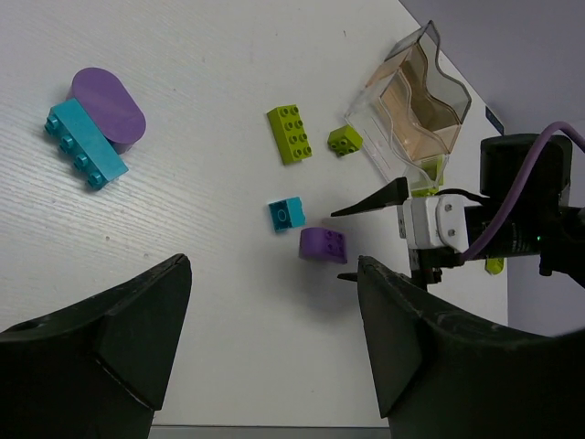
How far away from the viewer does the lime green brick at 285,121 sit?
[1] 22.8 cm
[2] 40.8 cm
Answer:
[2] 40.8 cm
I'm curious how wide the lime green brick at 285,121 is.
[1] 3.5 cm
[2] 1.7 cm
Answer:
[1] 3.5 cm
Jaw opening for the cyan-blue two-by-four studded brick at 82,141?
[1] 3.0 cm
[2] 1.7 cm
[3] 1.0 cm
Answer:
[1] 3.0 cm
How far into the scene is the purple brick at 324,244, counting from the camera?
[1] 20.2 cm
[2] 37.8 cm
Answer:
[2] 37.8 cm
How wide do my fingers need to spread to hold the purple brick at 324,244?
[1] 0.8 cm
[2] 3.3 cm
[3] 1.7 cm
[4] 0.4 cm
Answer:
[2] 3.3 cm
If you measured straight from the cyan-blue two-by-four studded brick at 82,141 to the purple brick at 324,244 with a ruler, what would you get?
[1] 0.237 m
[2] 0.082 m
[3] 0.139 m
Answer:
[1] 0.237 m
